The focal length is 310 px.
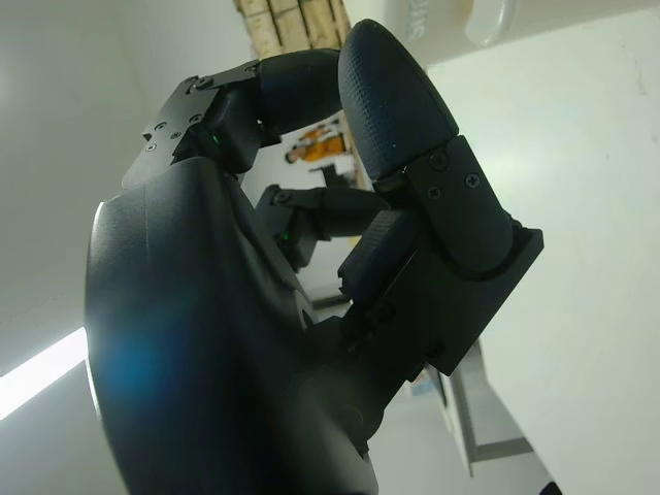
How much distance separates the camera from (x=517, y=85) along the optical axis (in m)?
0.312

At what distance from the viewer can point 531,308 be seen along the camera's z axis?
394 millimetres

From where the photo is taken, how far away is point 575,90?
24.2 centimetres

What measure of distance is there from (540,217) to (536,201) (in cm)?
1.7

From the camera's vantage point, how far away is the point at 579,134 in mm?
250

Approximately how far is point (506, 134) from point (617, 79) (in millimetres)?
143

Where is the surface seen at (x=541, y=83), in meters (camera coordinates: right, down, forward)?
(0.201, -0.143, 0.277)

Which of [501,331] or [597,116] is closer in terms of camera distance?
[597,116]

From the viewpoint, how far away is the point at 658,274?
20.9 centimetres

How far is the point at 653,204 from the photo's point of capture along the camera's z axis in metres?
0.202

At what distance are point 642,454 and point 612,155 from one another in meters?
0.262

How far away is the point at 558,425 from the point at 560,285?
21.4 centimetres

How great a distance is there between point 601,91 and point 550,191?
0.103 metres

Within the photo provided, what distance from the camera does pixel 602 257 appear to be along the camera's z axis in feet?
0.838

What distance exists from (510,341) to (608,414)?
0.618 ft

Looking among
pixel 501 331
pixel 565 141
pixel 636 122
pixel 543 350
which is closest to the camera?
pixel 636 122

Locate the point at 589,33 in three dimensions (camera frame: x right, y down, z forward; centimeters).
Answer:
(19.5, -15.0, 21.6)

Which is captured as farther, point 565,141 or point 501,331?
point 501,331

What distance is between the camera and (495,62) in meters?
0.336

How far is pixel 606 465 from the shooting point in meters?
0.306

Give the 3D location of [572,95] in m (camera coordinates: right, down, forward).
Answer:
(0.205, -0.118, 0.247)

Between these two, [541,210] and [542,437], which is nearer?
[541,210]

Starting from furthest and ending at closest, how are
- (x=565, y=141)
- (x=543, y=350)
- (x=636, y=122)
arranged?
(x=543, y=350), (x=565, y=141), (x=636, y=122)
